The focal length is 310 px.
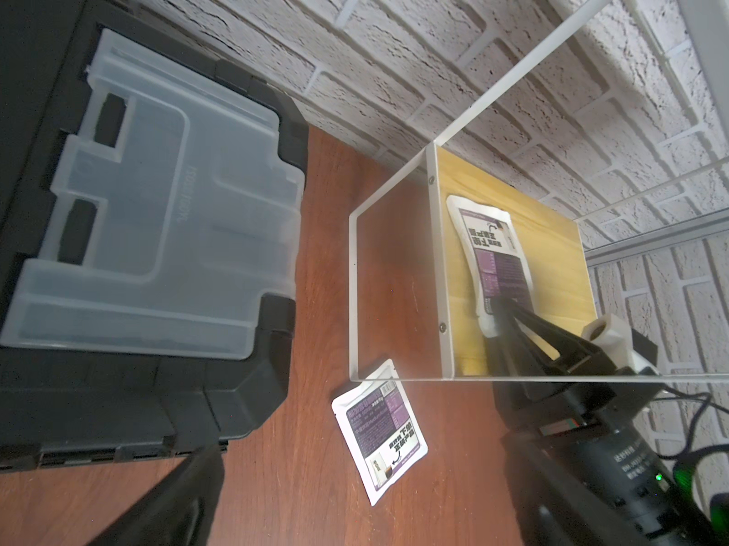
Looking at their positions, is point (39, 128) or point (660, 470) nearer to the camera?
point (39, 128)

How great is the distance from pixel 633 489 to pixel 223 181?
30.1 centimetres

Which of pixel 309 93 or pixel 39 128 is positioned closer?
pixel 39 128

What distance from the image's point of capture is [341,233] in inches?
15.84

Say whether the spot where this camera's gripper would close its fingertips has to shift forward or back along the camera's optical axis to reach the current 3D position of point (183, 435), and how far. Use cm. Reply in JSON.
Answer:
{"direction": "forward", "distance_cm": 3.3}

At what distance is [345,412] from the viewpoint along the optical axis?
0.338m

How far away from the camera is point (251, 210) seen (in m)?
0.154

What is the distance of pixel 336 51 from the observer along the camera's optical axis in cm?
34.6

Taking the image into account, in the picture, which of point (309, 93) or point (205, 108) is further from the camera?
point (309, 93)

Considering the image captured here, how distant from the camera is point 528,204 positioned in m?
0.360

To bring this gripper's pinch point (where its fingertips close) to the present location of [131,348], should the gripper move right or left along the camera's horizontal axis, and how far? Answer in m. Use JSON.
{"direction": "left", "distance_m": 0.089}

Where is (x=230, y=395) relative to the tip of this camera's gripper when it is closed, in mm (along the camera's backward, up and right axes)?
(-38, 3, -59)

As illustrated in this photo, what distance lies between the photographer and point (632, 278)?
2.180 ft

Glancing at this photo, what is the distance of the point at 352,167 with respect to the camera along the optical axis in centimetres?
44.2

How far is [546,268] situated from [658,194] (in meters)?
0.385

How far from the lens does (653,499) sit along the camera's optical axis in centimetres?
18.7

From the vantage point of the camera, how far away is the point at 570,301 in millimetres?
361

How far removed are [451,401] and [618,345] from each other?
26.2cm

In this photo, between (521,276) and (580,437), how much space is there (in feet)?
0.426

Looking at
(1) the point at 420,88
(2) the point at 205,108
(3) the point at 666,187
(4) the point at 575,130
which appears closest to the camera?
(2) the point at 205,108

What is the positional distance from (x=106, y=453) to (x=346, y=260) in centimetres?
28.4

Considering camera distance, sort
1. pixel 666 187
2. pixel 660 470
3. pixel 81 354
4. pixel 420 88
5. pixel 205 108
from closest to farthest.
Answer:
1. pixel 81 354
2. pixel 205 108
3. pixel 660 470
4. pixel 420 88
5. pixel 666 187

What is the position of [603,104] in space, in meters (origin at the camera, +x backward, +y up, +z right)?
(-0.390, 0.200, 0.304)

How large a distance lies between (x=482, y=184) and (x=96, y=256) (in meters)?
0.308

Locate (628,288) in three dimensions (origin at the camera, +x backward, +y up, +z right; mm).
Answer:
(-666, -33, 580)

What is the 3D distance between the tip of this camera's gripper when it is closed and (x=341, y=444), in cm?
27.4

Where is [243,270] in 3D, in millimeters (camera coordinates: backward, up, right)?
(-144, 1, -57)
